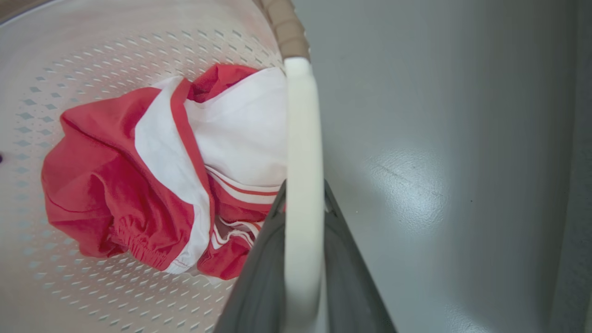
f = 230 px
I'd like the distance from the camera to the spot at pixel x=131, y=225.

The spot at pixel x=131, y=225 sits about 6.7 inches away.

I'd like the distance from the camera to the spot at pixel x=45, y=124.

I'd estimate 7.1 inches.

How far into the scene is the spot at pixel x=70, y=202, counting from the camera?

It's about 6.7 inches away.

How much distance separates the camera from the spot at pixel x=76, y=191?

Estimated at 6.6 inches.

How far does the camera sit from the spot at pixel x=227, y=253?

Its depth is about 7.1 inches.

